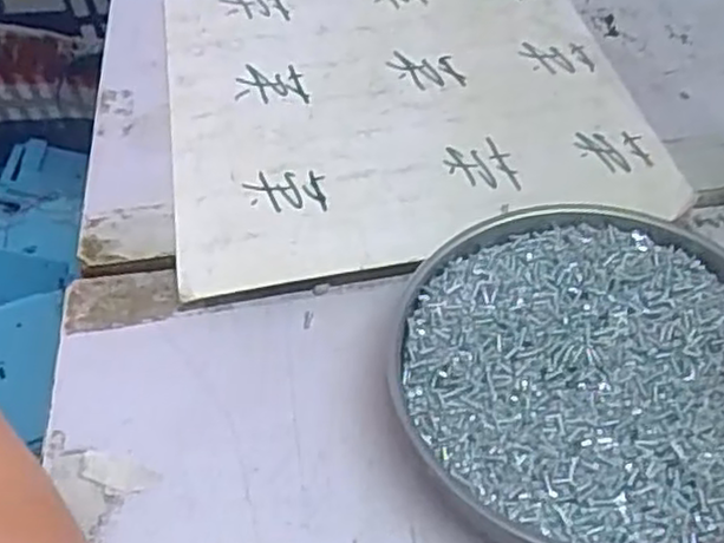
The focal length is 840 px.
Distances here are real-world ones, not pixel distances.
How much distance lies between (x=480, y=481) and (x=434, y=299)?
0.07 m

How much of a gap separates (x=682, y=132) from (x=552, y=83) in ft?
0.21

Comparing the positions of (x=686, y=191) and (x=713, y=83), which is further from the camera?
(x=713, y=83)

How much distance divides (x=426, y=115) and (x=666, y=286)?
0.468 feet

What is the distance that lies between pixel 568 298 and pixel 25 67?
102.1 cm

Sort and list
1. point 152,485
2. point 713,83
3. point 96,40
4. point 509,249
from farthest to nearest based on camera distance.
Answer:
1. point 96,40
2. point 713,83
3. point 509,249
4. point 152,485

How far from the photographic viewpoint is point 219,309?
0.33 m

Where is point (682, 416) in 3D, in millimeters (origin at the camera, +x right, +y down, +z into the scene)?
(103, 47, 268)

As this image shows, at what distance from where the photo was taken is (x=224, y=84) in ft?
1.34

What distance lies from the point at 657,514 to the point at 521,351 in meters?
0.07

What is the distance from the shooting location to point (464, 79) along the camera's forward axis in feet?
1.33

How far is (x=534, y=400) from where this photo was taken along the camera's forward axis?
0.28 metres

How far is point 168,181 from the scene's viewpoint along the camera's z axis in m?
0.36

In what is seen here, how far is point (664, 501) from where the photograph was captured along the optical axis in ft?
0.82

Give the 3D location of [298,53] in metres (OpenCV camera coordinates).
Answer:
(-0.032, -0.109, 0.421)

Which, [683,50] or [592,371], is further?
[683,50]

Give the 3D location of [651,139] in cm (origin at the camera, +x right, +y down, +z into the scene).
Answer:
(12.9, -5.9, 36.9)

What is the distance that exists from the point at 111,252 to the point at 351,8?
0.644ft

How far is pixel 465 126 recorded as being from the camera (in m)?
0.38

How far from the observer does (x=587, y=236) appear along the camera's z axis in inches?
12.47

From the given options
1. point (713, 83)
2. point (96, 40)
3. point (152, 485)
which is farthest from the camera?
point (96, 40)

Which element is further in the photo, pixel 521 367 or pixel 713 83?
pixel 713 83

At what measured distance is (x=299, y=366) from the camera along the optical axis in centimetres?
31.0
